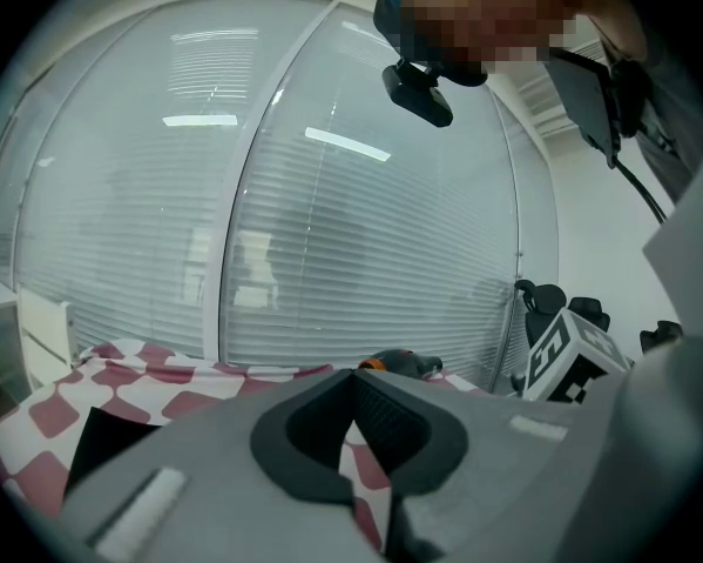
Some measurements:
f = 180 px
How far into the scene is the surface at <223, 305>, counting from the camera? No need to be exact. about 301 millimeters
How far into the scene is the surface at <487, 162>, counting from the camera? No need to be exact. about 556 millimeters
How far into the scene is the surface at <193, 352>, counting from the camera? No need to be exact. about 278 millimeters
